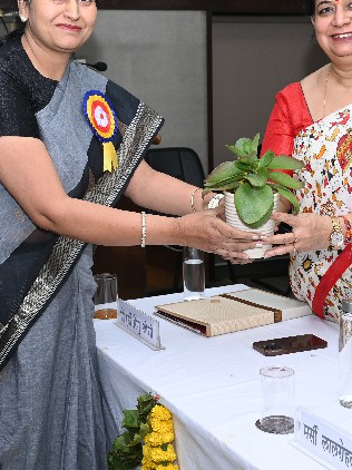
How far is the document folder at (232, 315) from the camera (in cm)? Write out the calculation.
Edges: (155, 307), (310, 313)
Actual span ≈ 37.4 cm
Span in pixels = √((310 − 155)² + (313 − 307)²) = 155 px
Focal length ≈ 840 px
Distance from the camera = focal length × actual span / span in pixels = 840 × 37.4 / 155 = 202.7 cm
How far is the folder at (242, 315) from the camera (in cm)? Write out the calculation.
Edges: (155, 307), (310, 313)
Actual span ≈ 37.4 cm
Span in pixels = √((310 − 155)² + (313 − 307)²) = 155 px
Distance from the camera = focal length × actual span / span in pixels = 840 × 37.4 / 155 = 202.7 cm
